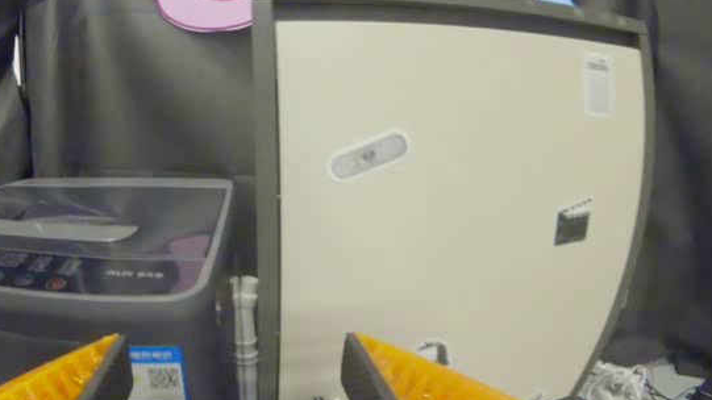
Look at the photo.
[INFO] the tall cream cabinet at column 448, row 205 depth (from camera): 32 cm
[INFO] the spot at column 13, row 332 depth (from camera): 23 cm
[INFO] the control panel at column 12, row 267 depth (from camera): 26 cm
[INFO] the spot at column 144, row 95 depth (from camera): 67 cm
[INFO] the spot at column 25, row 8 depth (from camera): 56 cm
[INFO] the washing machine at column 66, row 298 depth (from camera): 24 cm
